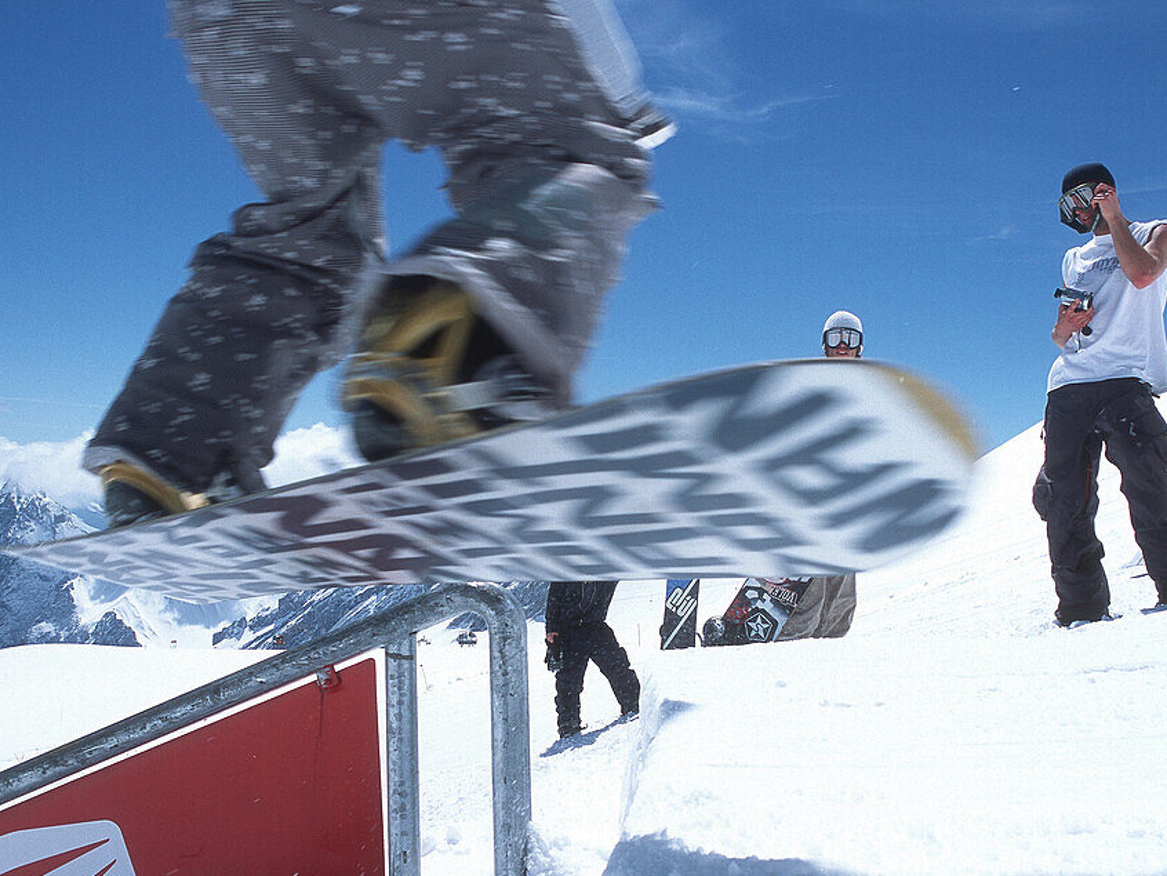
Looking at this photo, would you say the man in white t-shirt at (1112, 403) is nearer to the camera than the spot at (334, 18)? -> No.
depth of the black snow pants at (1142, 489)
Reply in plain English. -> Along the camera's viewing axis, the black snow pants at (1142, 489) is 324.7 cm out.
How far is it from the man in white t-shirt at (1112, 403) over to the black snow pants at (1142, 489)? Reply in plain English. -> The Euclidean distance from the man in white t-shirt at (1112, 403) to the black snow pants at (1142, 489) measures 32.1 cm.
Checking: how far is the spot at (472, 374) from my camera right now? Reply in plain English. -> Looking through the camera, the spot at (472, 374) is about 158.0 cm away.
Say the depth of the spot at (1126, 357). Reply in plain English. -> The spot at (1126, 357) sits 335.0 cm from the camera.
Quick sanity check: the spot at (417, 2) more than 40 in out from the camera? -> Yes.
